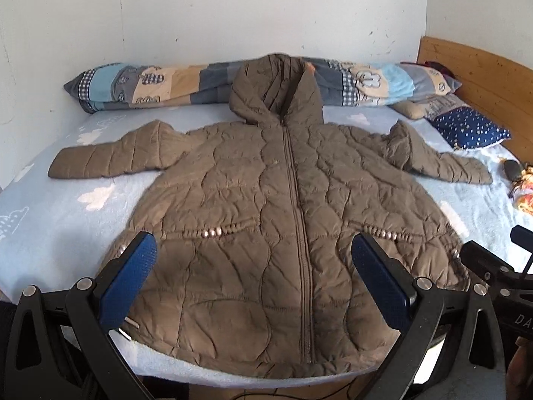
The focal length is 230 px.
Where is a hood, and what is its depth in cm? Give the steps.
Pixel: (274, 87)
Opposite edges: (231, 87), (319, 90)
Size in pixels = sqrt((319 - 231)^2 + (90 - 87)^2) = 88 px
Actual size: about 27.0 cm
Depth = focal length * actual size / size in pixels = 230 * 27.0 / 88 = 70.6 cm
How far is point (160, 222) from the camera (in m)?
0.326
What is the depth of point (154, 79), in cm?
93.1
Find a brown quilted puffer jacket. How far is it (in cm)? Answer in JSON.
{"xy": [255, 209], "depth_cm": 33.9}
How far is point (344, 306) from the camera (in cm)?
21.3
